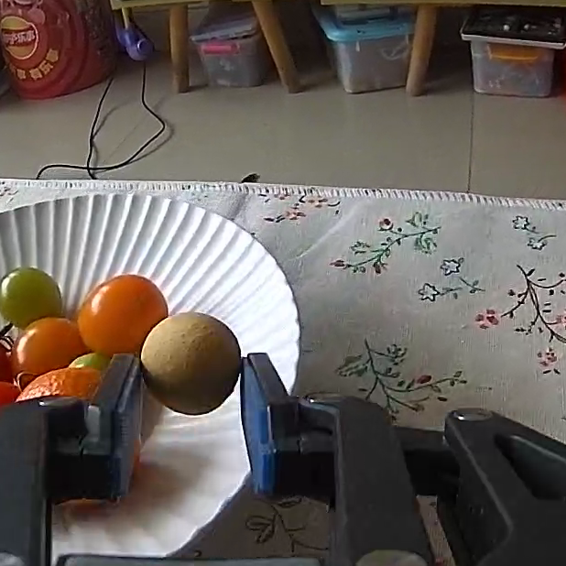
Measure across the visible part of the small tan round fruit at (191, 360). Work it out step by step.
True size: about 2.1 cm
Edges: (170, 408), (212, 316)
Size in pixels = sqrt((212 - 170)^2 + (408 - 316)^2) = 101 px
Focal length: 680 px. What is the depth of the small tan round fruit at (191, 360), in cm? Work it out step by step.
Depth = focal length * true size / size in pixels = 680 * 2.1 / 101 = 14.1 cm
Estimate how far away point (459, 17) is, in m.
1.061
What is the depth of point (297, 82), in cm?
120.7
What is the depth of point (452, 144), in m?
0.981
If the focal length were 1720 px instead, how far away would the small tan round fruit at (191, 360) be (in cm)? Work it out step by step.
Depth = focal length * true size / size in pixels = 1720 * 2.1 / 101 = 35.8 cm
